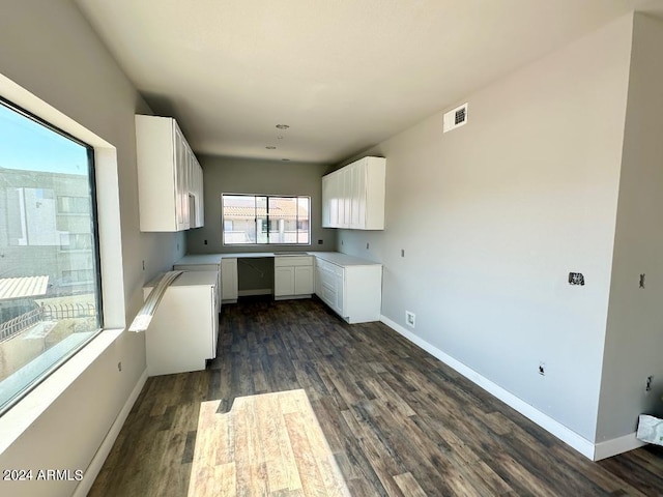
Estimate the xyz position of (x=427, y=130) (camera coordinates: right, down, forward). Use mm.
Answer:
(1089, -1337, 3566)

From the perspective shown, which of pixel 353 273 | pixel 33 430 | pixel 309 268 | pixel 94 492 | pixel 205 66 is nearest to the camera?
pixel 33 430

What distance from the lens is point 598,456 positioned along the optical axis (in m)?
1.99

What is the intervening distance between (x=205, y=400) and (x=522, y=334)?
2.63 metres

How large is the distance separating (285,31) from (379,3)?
608 mm

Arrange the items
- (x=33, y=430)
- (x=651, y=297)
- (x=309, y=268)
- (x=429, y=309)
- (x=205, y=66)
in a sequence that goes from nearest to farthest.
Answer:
(x=33, y=430) < (x=651, y=297) < (x=205, y=66) < (x=429, y=309) < (x=309, y=268)

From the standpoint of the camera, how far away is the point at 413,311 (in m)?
3.88

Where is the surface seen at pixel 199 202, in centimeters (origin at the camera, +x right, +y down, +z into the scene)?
(-207, -72, 492)

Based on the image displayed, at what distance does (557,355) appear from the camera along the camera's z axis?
220 centimetres

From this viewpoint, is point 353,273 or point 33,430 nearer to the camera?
point 33,430

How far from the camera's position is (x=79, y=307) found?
6.68 feet

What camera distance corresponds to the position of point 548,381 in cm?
227

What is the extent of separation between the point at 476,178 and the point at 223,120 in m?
2.85

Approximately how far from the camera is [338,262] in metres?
4.95

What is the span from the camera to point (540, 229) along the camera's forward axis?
7.53 feet

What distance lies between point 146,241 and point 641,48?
393cm

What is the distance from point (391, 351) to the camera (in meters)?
3.64

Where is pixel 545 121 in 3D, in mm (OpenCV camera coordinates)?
(1529, -907, 2242)

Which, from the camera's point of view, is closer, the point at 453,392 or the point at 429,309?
the point at 453,392

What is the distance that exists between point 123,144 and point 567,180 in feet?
10.7

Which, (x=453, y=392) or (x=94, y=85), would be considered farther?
(x=453, y=392)

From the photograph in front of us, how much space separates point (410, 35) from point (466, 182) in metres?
1.47

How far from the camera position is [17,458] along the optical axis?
119cm
